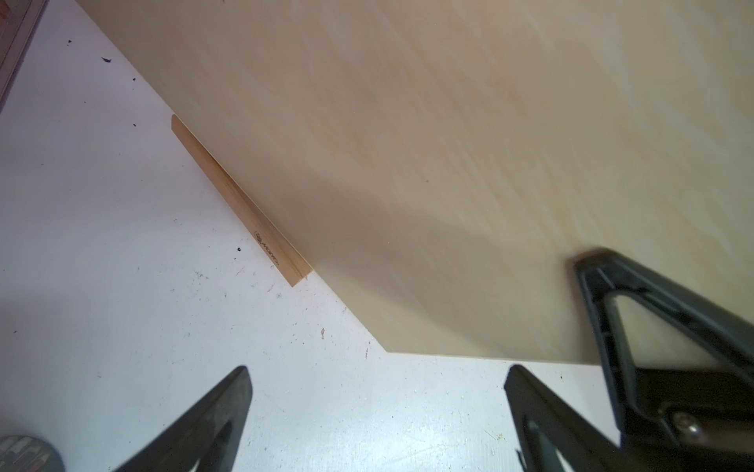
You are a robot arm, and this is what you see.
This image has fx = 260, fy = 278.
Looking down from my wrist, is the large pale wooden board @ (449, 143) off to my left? no
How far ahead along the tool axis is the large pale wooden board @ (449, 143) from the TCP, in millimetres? 52 mm
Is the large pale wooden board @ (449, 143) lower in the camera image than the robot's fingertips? no
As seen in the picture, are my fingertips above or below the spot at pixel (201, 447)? above
